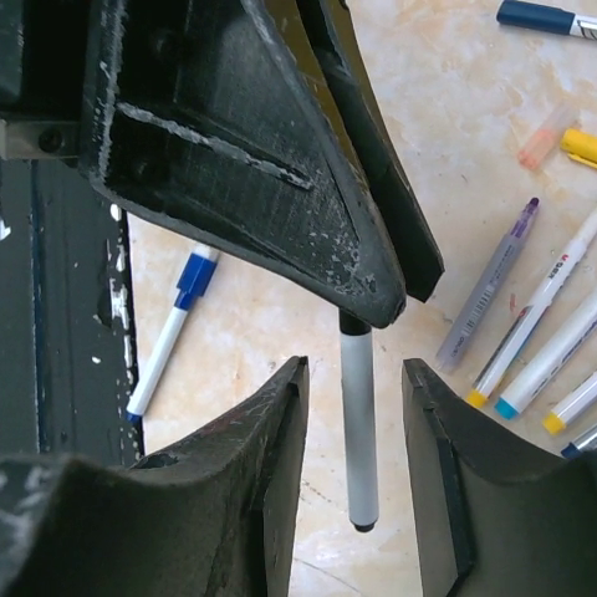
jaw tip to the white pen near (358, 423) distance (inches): 0.6
